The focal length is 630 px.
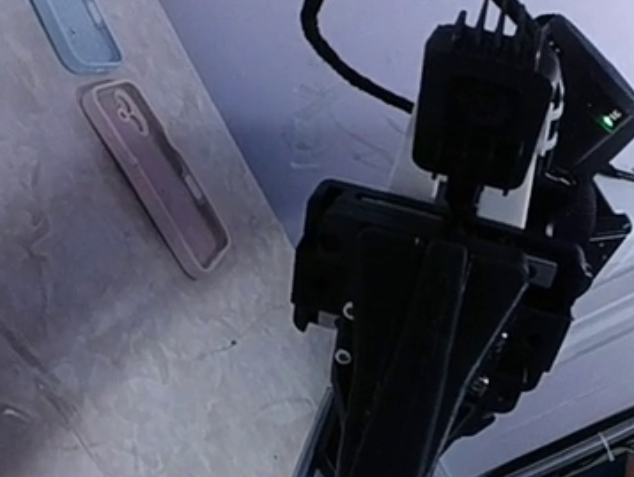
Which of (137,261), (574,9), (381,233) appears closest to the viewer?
(381,233)

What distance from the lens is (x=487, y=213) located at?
0.707 ft

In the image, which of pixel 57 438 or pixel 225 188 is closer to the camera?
pixel 57 438

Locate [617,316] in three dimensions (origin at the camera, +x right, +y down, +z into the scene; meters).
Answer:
(0.249, 0.063, 0.476)

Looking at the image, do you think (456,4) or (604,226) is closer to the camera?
(604,226)

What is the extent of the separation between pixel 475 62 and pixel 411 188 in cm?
7.4

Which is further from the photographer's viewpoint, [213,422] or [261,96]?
[261,96]

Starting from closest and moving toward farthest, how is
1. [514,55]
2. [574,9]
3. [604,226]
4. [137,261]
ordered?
[514,55] → [604,226] → [137,261] → [574,9]

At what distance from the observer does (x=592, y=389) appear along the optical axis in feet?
2.34

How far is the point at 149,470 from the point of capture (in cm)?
28.3

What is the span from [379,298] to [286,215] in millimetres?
560

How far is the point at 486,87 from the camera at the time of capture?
0.511ft

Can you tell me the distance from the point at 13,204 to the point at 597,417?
71.1cm

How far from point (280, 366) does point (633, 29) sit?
53.2 cm

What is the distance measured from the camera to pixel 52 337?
26.9 centimetres

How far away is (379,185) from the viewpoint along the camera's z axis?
715 millimetres

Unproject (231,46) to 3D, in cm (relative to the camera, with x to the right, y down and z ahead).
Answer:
(-10.2, -22.5, 71.0)

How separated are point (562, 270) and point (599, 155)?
3.28 inches

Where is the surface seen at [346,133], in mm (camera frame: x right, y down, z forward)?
(33, -119, 708)

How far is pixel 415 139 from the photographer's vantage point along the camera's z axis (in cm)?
17.7

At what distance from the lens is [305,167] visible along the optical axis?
0.72 m

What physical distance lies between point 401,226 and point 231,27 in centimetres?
57.1

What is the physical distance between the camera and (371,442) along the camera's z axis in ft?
0.34
